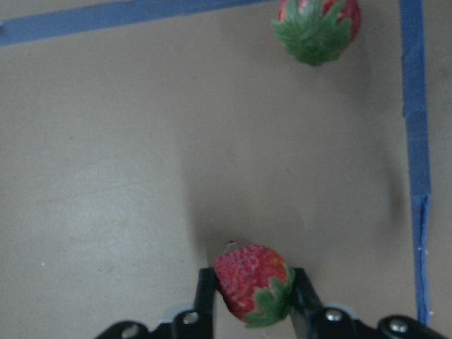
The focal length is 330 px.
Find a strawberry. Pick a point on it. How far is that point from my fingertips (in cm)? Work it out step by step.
Where the fingertips would meet: at (251, 289), depth ~ 16.0 cm
Strawberry: at (255, 277), depth ~ 13.1 cm
Ahead = object depth - fingertip depth = 13.1 - 16.0 = -2.9 cm
Right of the fingertips ~ -0.1 cm
Down from the fingertips ~ -1.5 cm
Distance = sqrt(ahead**2 + right**2 + down**2) = sqrt((-2.9)**2 + (-0.1)**2 + (-1.5)**2) = 3.3 cm
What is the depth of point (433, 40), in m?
0.153
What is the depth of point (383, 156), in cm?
16.2
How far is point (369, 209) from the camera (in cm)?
16.5
